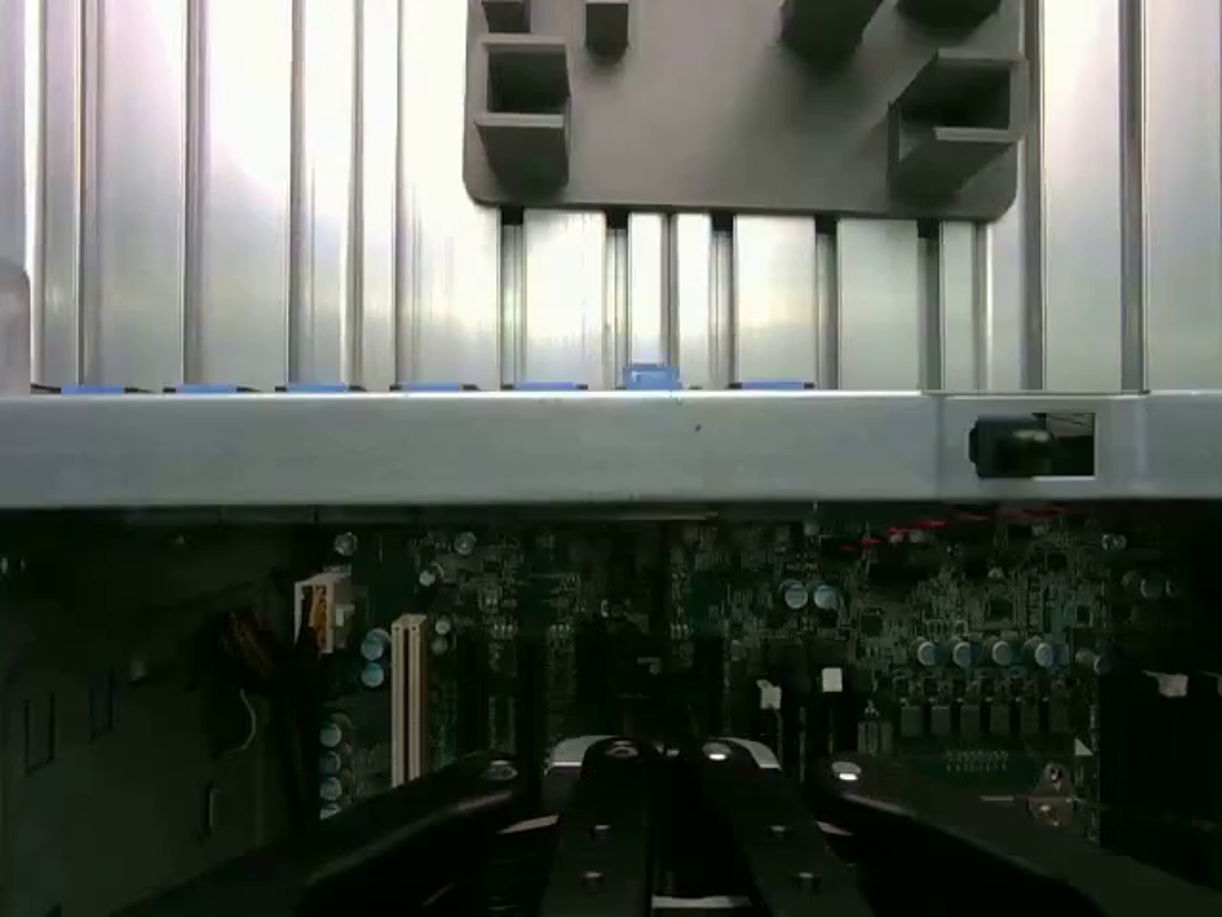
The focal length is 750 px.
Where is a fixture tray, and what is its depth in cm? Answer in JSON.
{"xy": [726, 134], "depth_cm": 28.2}
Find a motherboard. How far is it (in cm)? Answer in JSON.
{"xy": [879, 631], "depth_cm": 26.2}
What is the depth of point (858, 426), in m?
0.114
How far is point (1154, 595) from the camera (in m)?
0.261
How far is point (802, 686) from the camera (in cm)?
25.3
